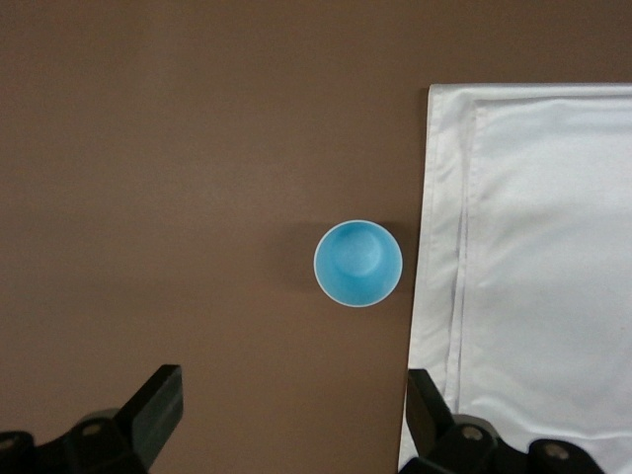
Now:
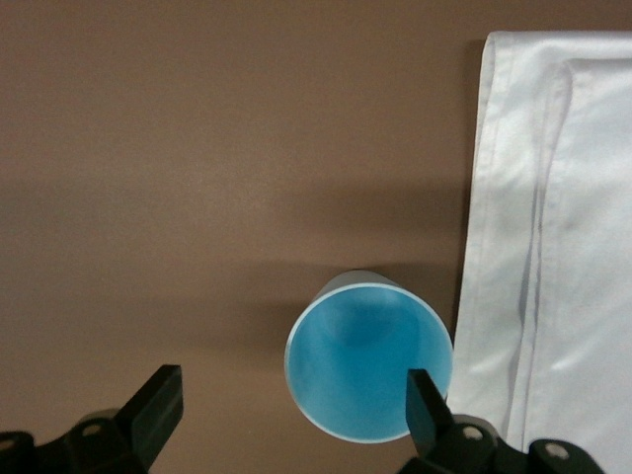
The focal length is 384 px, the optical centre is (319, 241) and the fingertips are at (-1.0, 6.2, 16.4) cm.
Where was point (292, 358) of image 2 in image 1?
[316, 261]
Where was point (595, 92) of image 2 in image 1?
[489, 118]
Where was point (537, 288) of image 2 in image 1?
[466, 236]
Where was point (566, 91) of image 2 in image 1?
[475, 117]
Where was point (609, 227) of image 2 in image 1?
[509, 198]
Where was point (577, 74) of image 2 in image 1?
[478, 108]
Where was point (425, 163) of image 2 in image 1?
[395, 160]
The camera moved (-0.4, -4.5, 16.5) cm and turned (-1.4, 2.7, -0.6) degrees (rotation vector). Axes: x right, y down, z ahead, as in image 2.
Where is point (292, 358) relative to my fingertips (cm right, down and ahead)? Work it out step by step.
In image 1: (316, 261)
Lens distortion: small
With the camera's turn undone = (316, 261) rotated by (1.4, -2.7, 0.6) degrees = (298, 251)
Disparity in y = 251 - 358 = -107 px
Pixels from centre = 251 - 241 = 10 px
Depth = (focal length × move down - pixels from centre × move ahead) / disparity = (384 × (-4.5) - 10 × 16.5) / (-107) = (-1728 - 165) / (-107) = -1893 / (-107) = 17.7 cm
Right of the camera = (x - centre x) × depth / focal length = (292 - 319) × 17.7 / 384 = -1.2 cm
Down from the camera = (y - centre y) × depth / focal length = (358 - 241) × 17.7 / 384 = 5.4 cm
From the fingertips = (right, down, depth) - fingertips = (-1.2, 5.4, 17.7) - (-1.0, 6.2, 16.4) = (-0.2, -0.8, 1.3) cm
Between the fingers? maybe
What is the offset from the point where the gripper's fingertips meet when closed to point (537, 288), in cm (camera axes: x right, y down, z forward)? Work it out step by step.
In image 1: (466, 236)
Lens distortion: small
With the camera's turn undone = (466, 236) rotated by (1.4, -2.7, 0.6) degrees = (446, 228)
Disparity in x = 446 - 537 = -91 px
Pixels from centre = 446 - 319 = 127 px
Depth = (focal length × move right - pixels from centre × move ahead) / disparity = (384 × (-0.4) - 127 × 16.5) / (-91) = (-153.6 - 2095.5) / (-91) = -2249.1 / (-91) = 24.7 cm
Right of the camera ≈ 14.2 cm
Down from the camera ≈ 3.1 cm
From the fingertips = (right, down, depth) - fingertips = (14.2, 3.1, 24.7) - (-1.0, 6.2, 16.4) = (15.2, -3.1, 8.3) cm
Between the fingers? no
